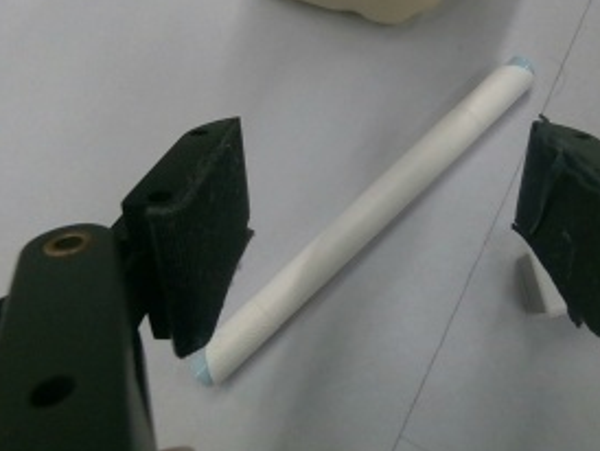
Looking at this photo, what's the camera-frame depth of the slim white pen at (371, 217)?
approx. 151 mm
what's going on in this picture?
an open black gripper is over a pale surface with a white, pen-like stick lying diagonally on it, and parts of a cream object and a small white object are also in view.
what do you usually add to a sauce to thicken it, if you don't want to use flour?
a cornstarch slurry
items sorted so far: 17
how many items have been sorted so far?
17 items
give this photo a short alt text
a slim white stick with pale blue ends lies on a light surface between two dark gripper jaws.
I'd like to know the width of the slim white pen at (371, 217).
approx. 13 mm
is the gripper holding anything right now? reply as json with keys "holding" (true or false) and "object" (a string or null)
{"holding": false, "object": null}
